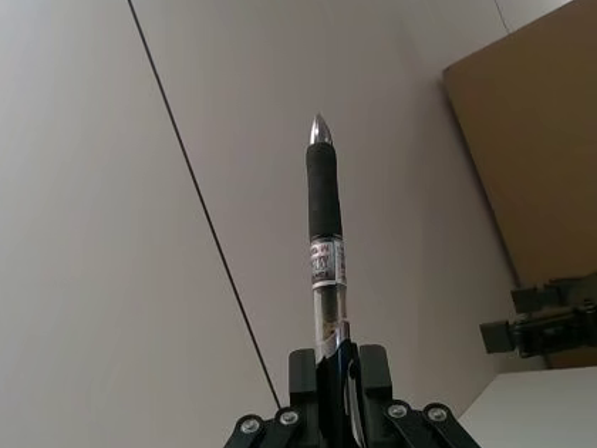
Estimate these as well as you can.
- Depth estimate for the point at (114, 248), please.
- ~539 mm
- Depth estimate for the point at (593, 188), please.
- ~821 mm
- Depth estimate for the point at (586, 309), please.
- ~323 mm
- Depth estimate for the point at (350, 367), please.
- ~169 mm
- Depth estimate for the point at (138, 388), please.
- ~525 mm
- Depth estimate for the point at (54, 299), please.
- ~494 mm
